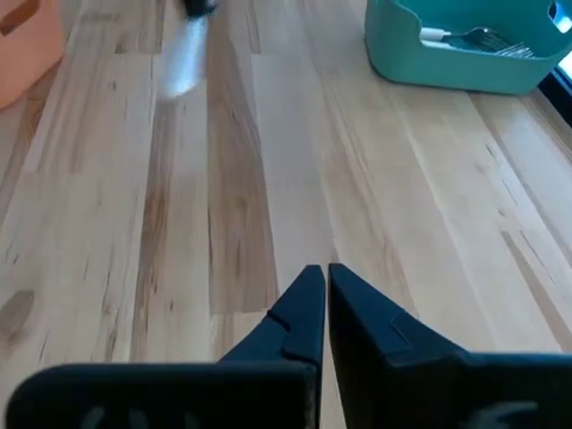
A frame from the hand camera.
The camera sees pixel (522, 280) at a depth of 10.8 in.
Of pixel (169, 221) and pixel (349, 317), the one sitting further away is pixel (169, 221).
From where the picture was taken, pixel (354, 257) is about 10.6 in away.
The z-distance from the camera to pixel (101, 347) is 8.5 in.
From the camera's viewpoint, the farther of pixel (435, 192) and pixel (6, 272) is pixel (435, 192).
The 3D distance between pixel (522, 280) and pixel (101, 347) comes to 11.1 in.
Going straight from pixel (349, 317) to pixel (6, 272) covers 9.5 in.
